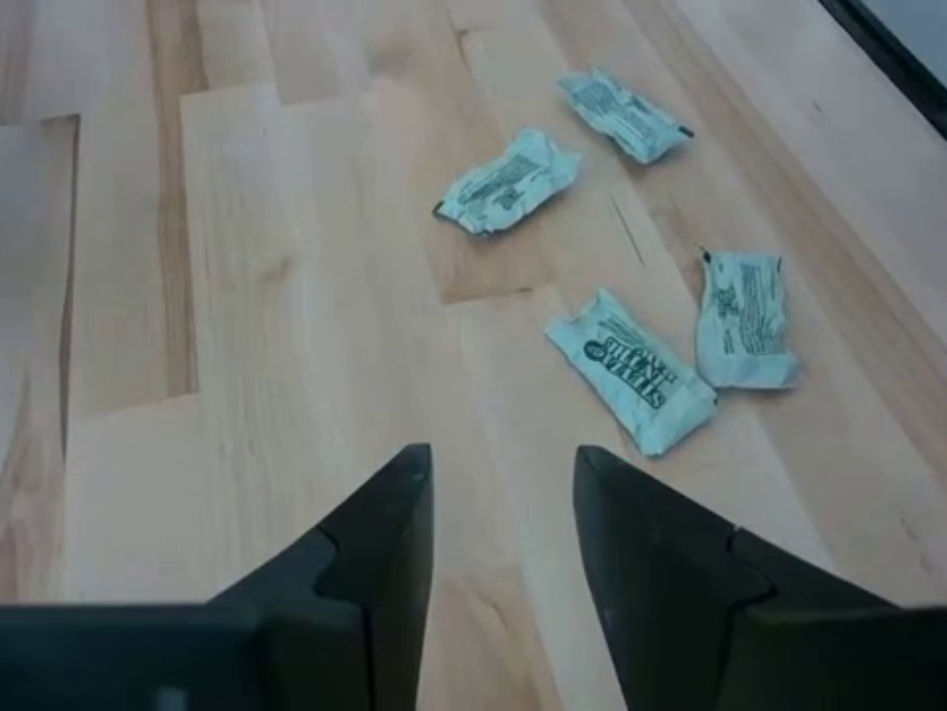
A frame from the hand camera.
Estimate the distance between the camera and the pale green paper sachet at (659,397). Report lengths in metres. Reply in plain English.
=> The depth of the pale green paper sachet at (659,397) is 0.207 m.
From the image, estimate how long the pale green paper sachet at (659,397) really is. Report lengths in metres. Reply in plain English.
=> The longest measurement of the pale green paper sachet at (659,397) is around 0.054 m.
